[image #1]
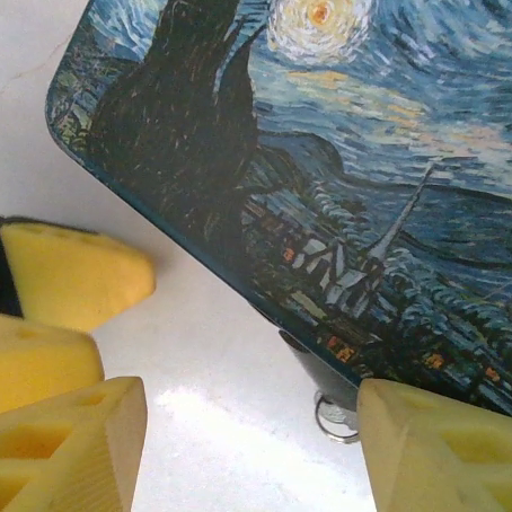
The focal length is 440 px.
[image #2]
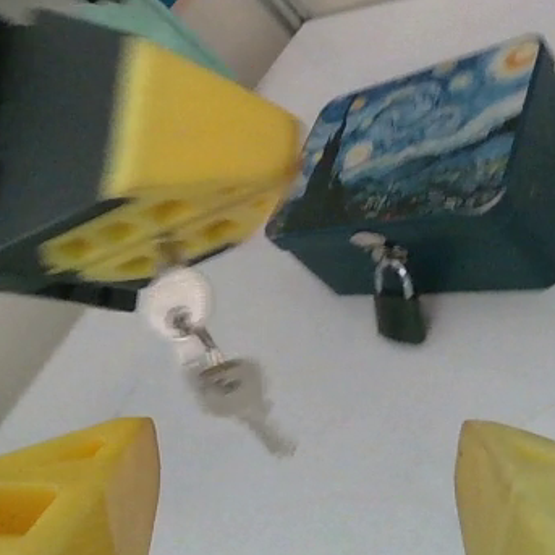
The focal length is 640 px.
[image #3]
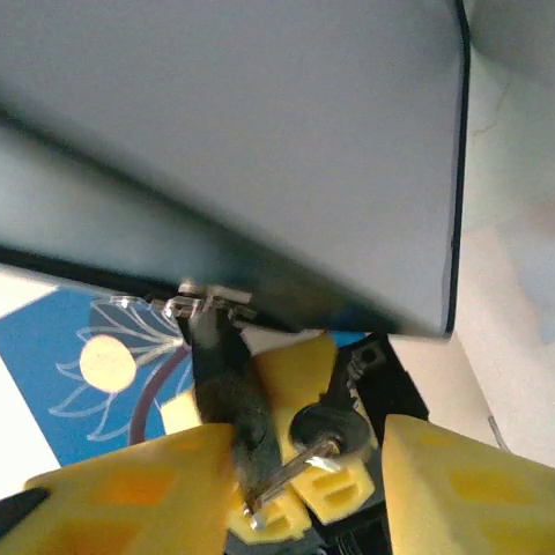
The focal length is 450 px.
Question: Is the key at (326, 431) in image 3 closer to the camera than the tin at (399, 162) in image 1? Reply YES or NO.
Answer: NO

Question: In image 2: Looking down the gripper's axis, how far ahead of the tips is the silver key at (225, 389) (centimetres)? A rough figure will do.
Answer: approx. 4 cm

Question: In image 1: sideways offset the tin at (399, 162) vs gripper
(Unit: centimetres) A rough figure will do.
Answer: right by 3 cm

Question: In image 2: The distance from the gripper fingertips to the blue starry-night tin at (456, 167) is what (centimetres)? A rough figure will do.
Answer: approx. 26 cm

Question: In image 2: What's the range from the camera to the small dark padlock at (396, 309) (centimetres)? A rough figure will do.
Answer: approx. 37 cm

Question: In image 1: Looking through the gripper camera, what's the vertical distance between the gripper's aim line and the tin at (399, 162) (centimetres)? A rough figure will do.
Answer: up by 5 cm

